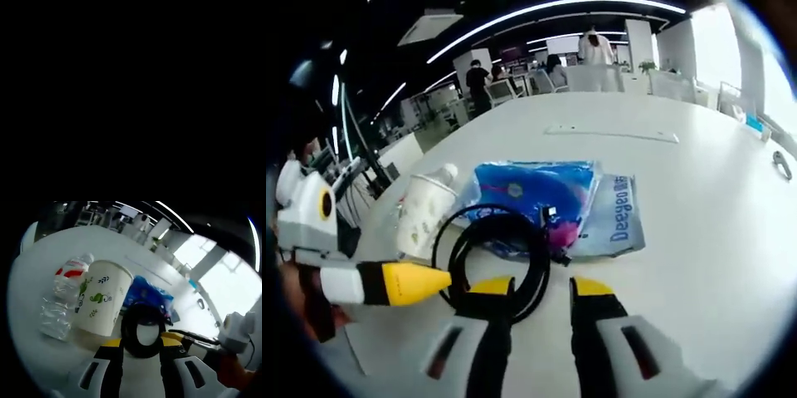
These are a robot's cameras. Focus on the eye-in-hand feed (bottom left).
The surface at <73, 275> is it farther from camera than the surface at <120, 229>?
No

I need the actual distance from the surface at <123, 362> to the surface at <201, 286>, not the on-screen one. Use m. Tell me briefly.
Looks like 2.779 m.

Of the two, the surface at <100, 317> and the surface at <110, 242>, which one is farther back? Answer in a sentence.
The surface at <110, 242> is further away.

